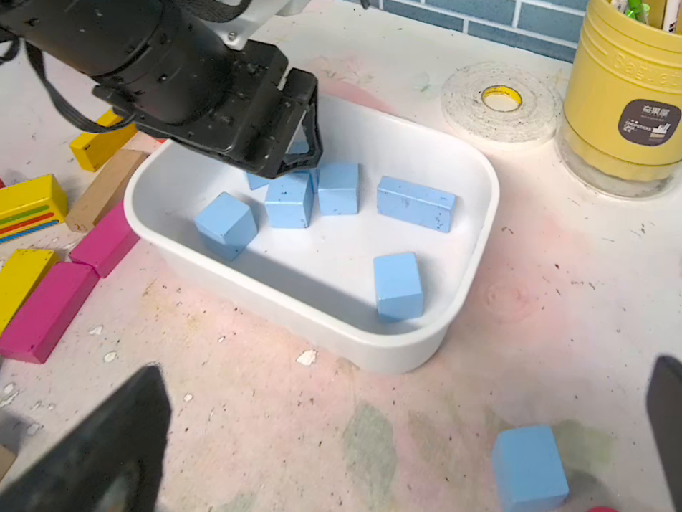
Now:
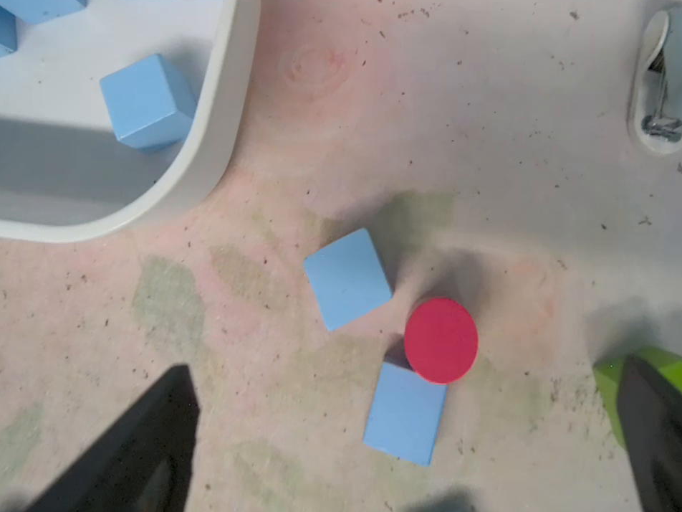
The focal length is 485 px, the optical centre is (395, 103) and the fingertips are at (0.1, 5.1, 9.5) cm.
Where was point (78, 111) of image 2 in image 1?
[335, 277]
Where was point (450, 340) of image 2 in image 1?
out of view
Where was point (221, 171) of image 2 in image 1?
[433, 351]
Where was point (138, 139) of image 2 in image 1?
[385, 305]
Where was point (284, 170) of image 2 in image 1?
[474, 369]
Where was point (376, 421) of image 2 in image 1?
out of view
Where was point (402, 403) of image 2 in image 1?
out of view
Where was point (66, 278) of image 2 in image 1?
[299, 396]
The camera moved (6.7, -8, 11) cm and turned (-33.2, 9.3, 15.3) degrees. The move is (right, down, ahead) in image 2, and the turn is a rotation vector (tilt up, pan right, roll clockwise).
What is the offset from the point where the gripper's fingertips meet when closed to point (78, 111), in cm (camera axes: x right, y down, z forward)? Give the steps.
Match in image 1: (335, 277)
Lens distortion: small
Without the rotation = (335, 277) rotated by (33.2, -9.3, -15.3) degrees = (266, 11)
Disparity in x = 266 - 78 = 188 px
Pixels from centre = 266 - 395 = -129 px
Depth = (focal length × move right - pixels from centre × move ahead) / disparity = (485 × 6.7 - (-129) × 11) / 188 = (3249.5 - (-1419)) / 188 = 4668.5 / 188 = 24.8 cm
Right of the camera = (x - centre x) × depth / focal length = (78 - 395) × 24.8 / 485 = -16.2 cm
Down from the camera = (y - centre y) × depth / focal length = (111 - 103) × 24.8 / 485 = 0.4 cm
From the fingertips = (right, down, depth) - fingertips = (-16.2, 0.4, 24.8) - (0.1, 5.1, 9.5) = (-16.3, -4.7, 15.3) cm
Between the fingers? no
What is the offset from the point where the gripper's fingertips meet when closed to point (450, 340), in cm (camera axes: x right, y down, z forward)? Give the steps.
Match in image 1: out of view, so can't triangulate
Depth ≈ 19.5 cm
Right of the camera ≈ 2.2 cm
Down from the camera ≈ 8.8 cm
From the fingertips = (right, down, depth) - fingertips = (2.2, 8.8, 19.5) - (0.1, 5.1, 9.5) = (2.1, 3.7, 10.0) cm
Between the fingers? no
